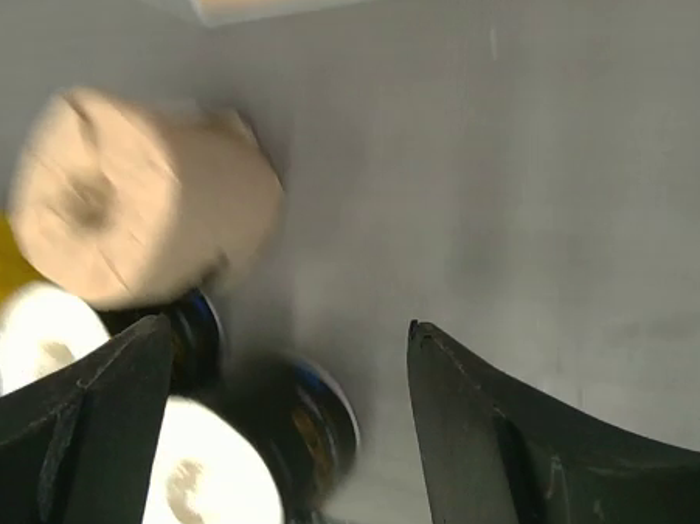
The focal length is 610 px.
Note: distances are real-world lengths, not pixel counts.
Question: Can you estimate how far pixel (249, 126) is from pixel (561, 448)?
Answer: About 361 mm

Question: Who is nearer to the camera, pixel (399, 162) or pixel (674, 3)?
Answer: Pixel (674, 3)

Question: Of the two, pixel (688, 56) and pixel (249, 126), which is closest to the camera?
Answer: Pixel (688, 56)

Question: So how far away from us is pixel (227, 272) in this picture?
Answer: About 393 mm

